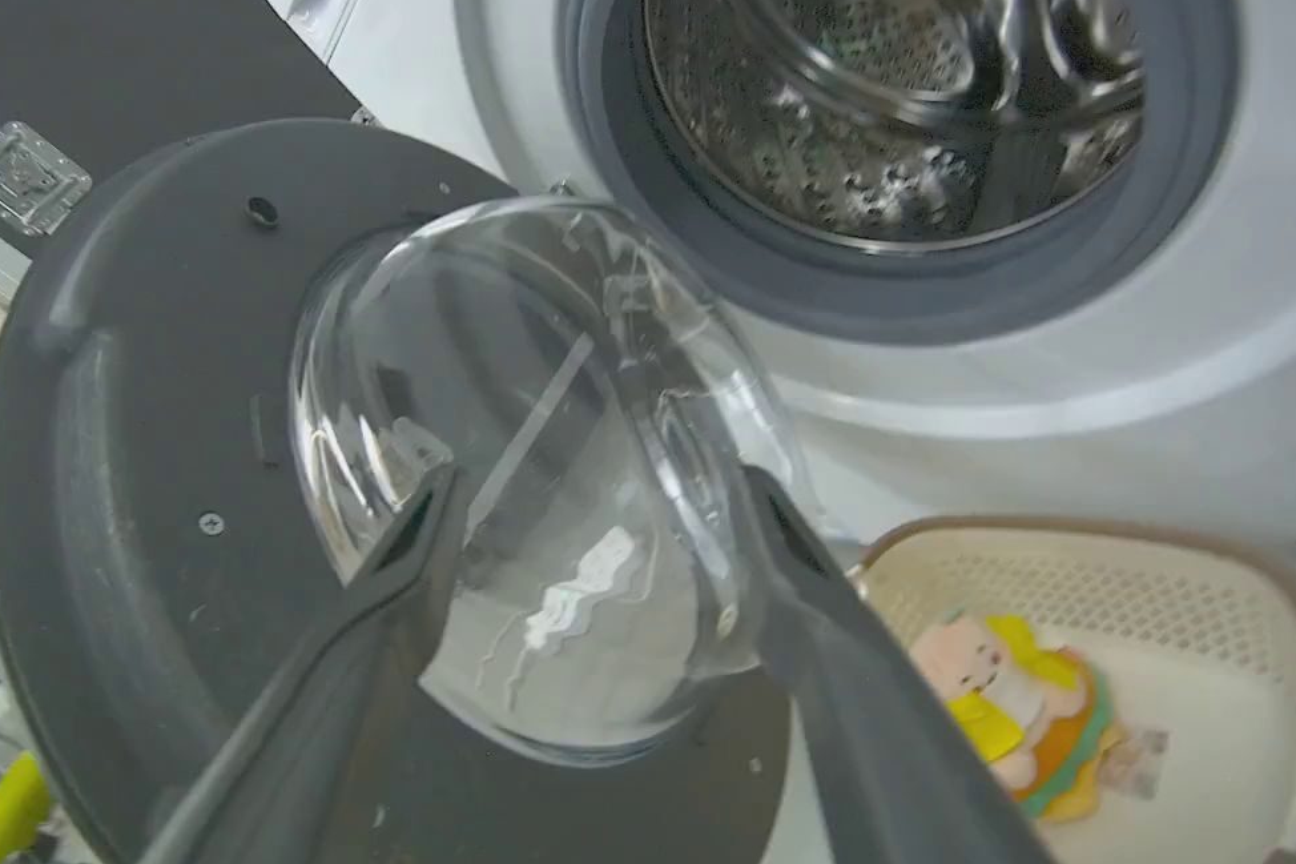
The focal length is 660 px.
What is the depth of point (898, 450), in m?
0.544
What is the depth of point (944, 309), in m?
0.420
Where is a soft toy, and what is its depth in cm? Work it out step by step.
Position in the image: (995, 719)
Edge pixels: (959, 612), (1094, 787)
Span in the image = sqrt((1094 - 959)^2 + (787 - 612)^2) = 221 px
Real span ≈ 16.2 cm
Depth = focal length * real span / span in the image = 660 * 16.2 / 221 = 48.4 cm
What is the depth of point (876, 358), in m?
0.485
